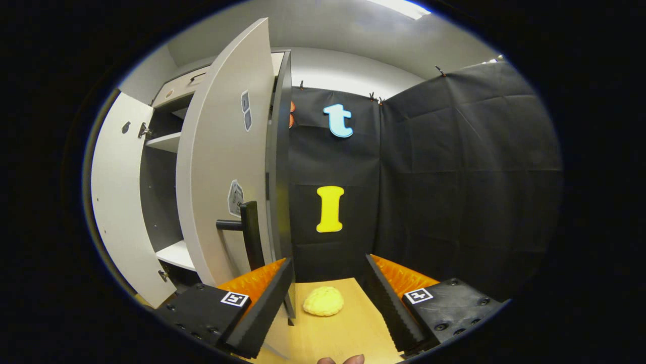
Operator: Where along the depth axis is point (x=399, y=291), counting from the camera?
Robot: 72 mm.
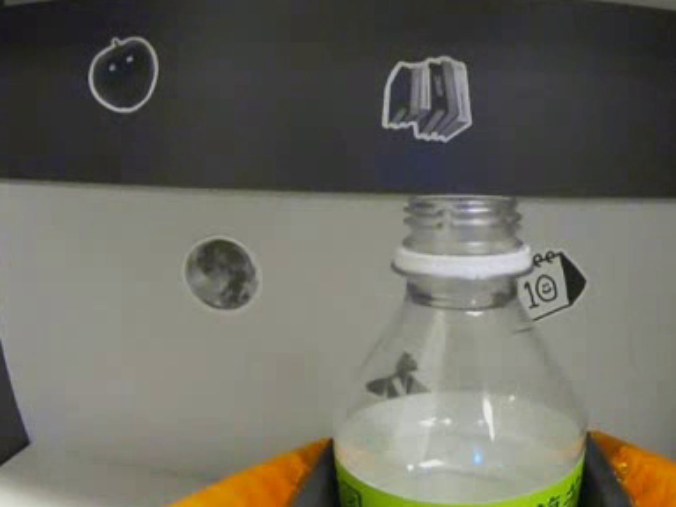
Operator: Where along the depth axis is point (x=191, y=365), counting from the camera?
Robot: 300 mm.
